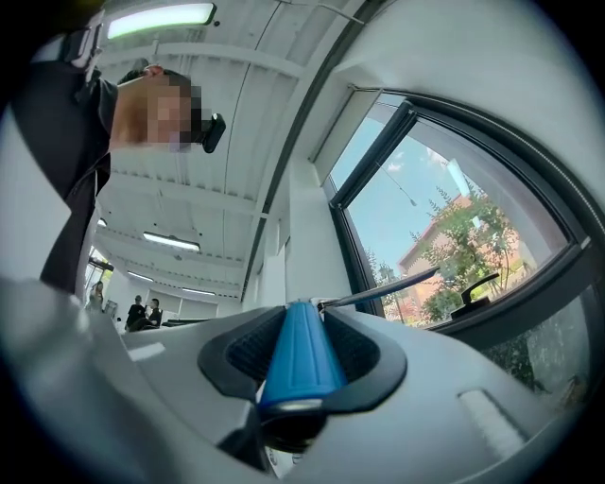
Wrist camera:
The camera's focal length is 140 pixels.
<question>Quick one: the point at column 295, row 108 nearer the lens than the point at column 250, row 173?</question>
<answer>Yes</answer>
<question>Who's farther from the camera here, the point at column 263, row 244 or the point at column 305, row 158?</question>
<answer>point at column 263, row 244</answer>
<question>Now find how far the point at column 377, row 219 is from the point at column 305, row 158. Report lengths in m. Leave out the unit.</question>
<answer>0.96</answer>
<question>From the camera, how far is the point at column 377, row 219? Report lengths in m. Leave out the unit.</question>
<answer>0.73</answer>
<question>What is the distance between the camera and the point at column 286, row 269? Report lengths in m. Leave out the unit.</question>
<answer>1.47</answer>
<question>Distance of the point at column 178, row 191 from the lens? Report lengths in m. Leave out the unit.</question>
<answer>1.58</answer>
